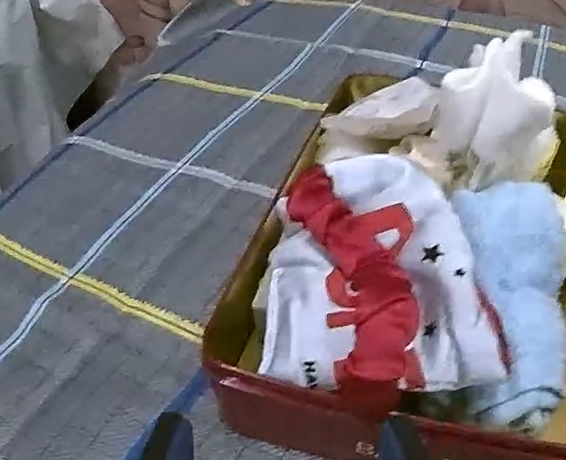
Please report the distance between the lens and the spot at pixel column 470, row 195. Close to 22.9cm.
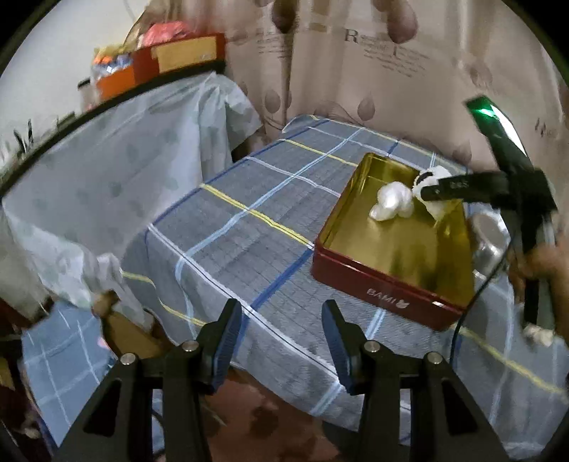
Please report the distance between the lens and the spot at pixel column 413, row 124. Close to 42.7cm.
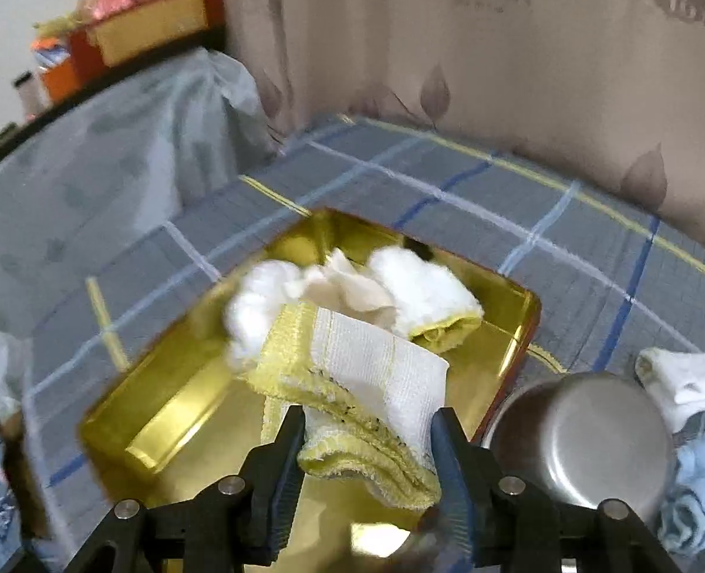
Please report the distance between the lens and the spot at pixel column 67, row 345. Close to 26.0cm.
